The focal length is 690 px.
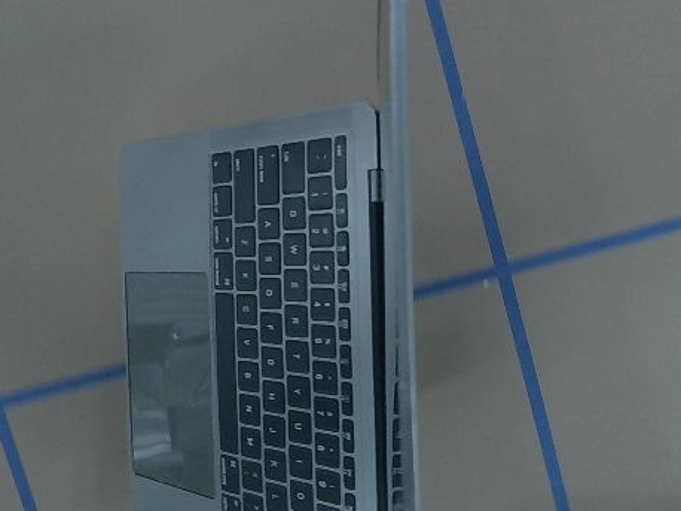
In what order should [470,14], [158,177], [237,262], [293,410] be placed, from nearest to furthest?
[293,410] → [237,262] → [158,177] → [470,14]

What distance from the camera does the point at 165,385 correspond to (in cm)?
35.8

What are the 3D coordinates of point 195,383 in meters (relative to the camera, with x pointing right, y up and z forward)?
(-0.072, -0.064, 0.344)

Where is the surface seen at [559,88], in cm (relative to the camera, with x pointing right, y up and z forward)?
(15.9, 12.1, 50.0)

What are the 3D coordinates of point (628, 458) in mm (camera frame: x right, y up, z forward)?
(219, -155, 515)

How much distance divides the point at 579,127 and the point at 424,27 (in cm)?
13.4

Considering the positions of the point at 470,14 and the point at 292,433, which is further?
the point at 470,14

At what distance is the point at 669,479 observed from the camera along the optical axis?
1.688 feet

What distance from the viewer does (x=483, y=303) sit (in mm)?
514

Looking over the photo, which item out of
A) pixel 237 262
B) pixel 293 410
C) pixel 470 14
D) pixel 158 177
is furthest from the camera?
pixel 470 14

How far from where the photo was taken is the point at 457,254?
0.51m

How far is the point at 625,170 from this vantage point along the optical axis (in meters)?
0.50

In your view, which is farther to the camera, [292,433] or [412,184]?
[412,184]

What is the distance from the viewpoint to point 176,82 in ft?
1.69

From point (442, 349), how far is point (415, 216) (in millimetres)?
103

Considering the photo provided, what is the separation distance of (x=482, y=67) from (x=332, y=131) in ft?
0.84

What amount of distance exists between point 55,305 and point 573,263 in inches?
15.40

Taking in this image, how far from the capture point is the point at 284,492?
0.999 ft

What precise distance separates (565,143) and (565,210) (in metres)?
0.05

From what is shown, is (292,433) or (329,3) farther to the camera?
(329,3)

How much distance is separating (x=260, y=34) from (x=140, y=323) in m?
0.25

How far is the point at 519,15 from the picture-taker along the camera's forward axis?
1.633 ft

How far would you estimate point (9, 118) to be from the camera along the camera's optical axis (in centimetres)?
52.4
